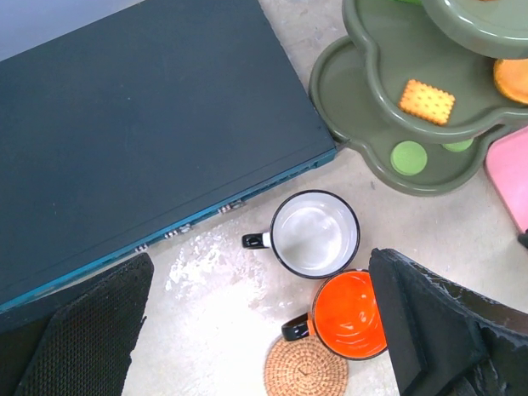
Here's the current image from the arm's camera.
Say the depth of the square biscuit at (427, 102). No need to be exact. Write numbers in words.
Thirty-four centimetres.
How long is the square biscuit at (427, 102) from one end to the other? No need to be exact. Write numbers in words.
Five centimetres.
